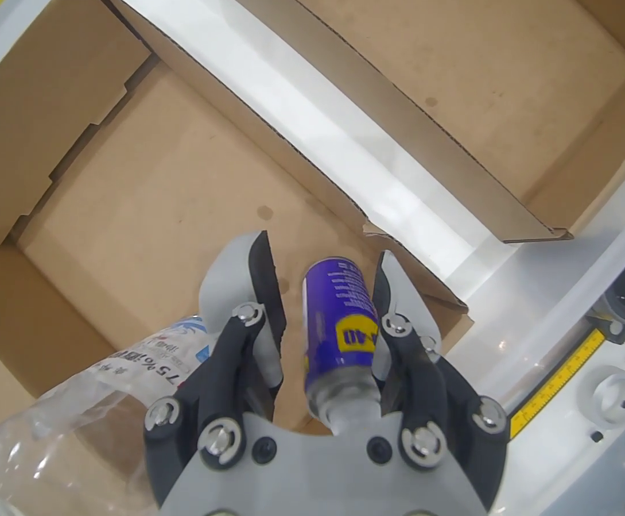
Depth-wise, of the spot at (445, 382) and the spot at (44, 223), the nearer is the spot at (445, 382).
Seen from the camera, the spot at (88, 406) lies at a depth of 92 millimeters.
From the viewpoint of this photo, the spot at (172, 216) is 219 millimeters away.
